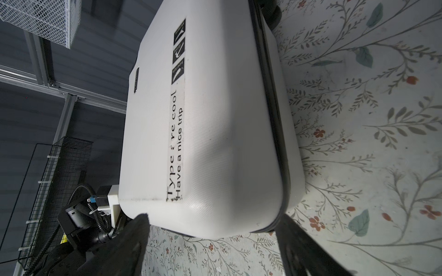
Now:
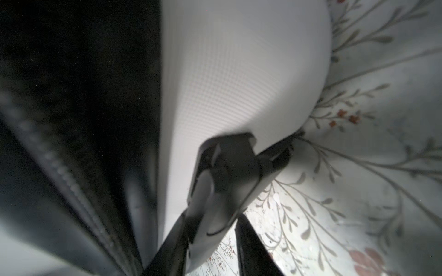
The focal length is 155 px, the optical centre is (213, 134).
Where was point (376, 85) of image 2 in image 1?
[322, 165]
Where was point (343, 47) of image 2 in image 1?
[315, 150]
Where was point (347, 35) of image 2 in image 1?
[316, 148]
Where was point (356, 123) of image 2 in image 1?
[316, 175]
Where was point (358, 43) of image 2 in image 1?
[319, 151]
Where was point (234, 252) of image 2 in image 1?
[242, 236]
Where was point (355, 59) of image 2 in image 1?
[318, 155]
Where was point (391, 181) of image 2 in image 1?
[323, 193]
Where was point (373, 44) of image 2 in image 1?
[323, 154]
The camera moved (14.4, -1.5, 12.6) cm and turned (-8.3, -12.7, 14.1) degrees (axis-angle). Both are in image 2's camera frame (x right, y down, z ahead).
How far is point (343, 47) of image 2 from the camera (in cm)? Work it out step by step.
Same point in image 1: (315, 150)
Lens distortion: small, but non-square pixels can throw off triangulation
Estimated depth ~ 7.5 cm
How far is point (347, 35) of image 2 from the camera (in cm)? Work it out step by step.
Same point in image 1: (316, 148)
Lens distortion: small, but non-square pixels can throw off triangulation
Estimated depth ~ 7.4 cm
